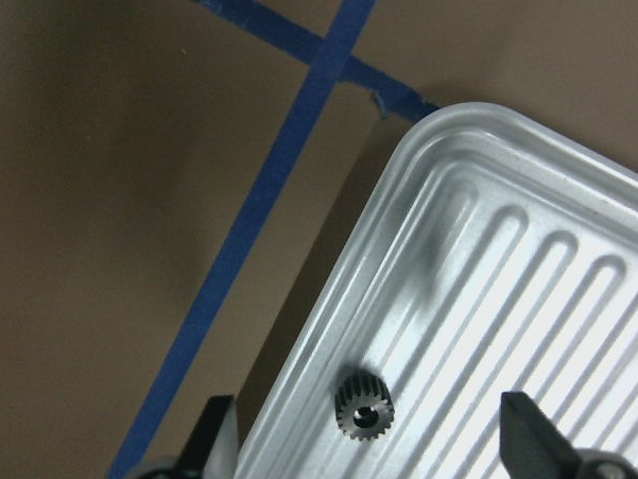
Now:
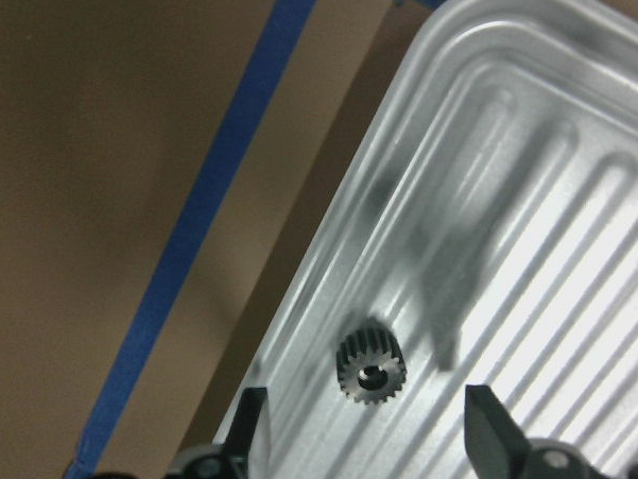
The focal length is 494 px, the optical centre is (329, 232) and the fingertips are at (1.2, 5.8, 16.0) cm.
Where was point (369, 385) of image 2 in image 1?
[362, 424]
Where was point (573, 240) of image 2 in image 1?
[529, 301]
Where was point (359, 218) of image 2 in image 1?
[354, 281]
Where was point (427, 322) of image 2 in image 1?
[410, 369]
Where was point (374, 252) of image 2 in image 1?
[366, 310]
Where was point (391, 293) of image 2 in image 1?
[380, 344]
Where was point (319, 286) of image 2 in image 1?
[320, 338]
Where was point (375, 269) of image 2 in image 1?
[367, 324]
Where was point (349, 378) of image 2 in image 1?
[346, 418]
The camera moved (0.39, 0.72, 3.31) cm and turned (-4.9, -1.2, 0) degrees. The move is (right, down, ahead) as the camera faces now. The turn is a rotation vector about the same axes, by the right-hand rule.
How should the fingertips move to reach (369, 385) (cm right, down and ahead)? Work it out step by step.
Same point in image 1: (362, 424)
Lens distortion: small
Without the rotation = (362, 424) rotated by (4.9, 1.2, 0) degrees = (371, 377)
Disparity in y = 377 - 385 = -8 px, too small to triangulate
Estimated depth ~ 15.8 cm
Right of the camera = (x - centre x) * depth / focal length = (369 - 329) * 15.8 / 494 = 1.3 cm
Down from the camera = (y - centre y) * depth / focal length = (385 - 232) * 15.8 / 494 = 4.9 cm
From the fingertips = (right, down, depth) - fingertips = (1.3, 4.9, 15.8) - (1.2, 5.8, 16.0) = (0.1, -0.9, -0.2) cm
Between the fingers? yes
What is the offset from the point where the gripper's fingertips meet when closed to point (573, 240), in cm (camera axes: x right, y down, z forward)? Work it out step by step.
Same point in image 1: (529, 301)
Lens distortion: small
Without the rotation = (529, 301) rotated by (4.9, 1.2, 0) degrees = (539, 259)
Disparity in x = 539 - 573 = -34 px
Pixels from centre = 539 - 329 = 210 px
Depth = (focal length * move right - pixels from centre * move ahead) / disparity = (494 * 0.39 - 210 * 3.31) / (-34) = (192.66 - 695.1) / (-34) = -502.44 / (-34) = 14.8 cm
Right of the camera = (x - centre x) * depth / focal length = (573 - 329) * 14.8 / 494 = 7.3 cm
Down from the camera = (y - centre y) * depth / focal length = (240 - 232) * 14.8 / 494 = 0.2 cm
From the fingertips = (right, down, depth) - fingertips = (7.3, 0.2, 14.8) - (1.2, 5.8, 16.0) = (6.1, -5.6, -1.2) cm
Between the fingers? no
